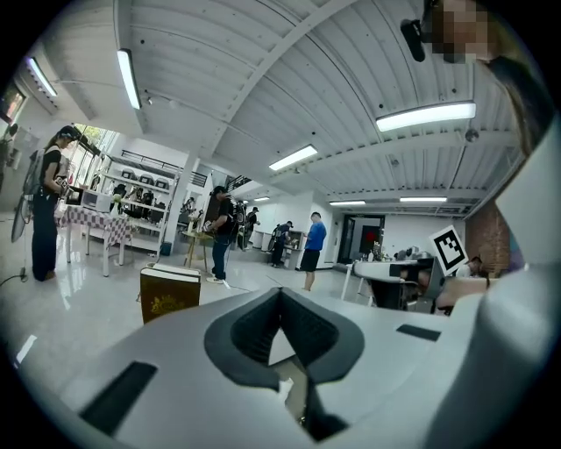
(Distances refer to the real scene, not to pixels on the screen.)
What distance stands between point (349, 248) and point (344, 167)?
138.40 inches

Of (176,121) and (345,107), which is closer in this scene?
(345,107)

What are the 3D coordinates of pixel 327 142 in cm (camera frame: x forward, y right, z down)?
(215.5, 89.5, -151.2)

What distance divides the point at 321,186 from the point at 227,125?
10.415 ft

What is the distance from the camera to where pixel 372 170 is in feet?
8.332

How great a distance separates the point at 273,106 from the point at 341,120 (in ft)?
3.412

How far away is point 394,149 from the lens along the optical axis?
1.590 meters

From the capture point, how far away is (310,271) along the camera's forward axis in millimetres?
2255

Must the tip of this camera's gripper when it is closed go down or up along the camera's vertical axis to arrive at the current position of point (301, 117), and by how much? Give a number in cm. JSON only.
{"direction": "up", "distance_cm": 172.1}

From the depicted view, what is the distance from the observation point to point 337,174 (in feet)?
10.443

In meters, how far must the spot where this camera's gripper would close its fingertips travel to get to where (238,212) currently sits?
2.080

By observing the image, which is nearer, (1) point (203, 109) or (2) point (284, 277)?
(1) point (203, 109)

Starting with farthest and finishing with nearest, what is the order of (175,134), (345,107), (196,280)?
(175,134) → (345,107) → (196,280)

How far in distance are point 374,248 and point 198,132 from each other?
16.538ft

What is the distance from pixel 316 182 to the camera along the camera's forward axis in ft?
12.749

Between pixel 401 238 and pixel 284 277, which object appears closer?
pixel 284 277

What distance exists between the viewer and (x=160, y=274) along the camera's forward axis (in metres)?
0.250

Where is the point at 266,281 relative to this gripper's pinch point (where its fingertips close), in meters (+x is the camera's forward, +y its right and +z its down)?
(2.625, -0.276, 1.199)

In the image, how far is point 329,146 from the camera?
2.233 meters

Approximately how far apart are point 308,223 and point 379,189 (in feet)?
7.767

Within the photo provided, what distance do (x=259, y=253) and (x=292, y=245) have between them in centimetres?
109.8

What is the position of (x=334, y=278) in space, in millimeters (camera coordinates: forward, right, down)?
(3920, 1786, 1778)

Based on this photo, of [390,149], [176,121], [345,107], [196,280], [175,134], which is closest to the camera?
[196,280]

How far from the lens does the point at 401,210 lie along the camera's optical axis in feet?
12.043

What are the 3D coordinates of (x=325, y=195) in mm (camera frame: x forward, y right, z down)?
(4650, 1705, -1051)

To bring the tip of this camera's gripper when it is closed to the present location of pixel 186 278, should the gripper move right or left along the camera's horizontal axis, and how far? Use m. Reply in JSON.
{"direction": "left", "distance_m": 0.247}

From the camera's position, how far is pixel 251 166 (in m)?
3.697
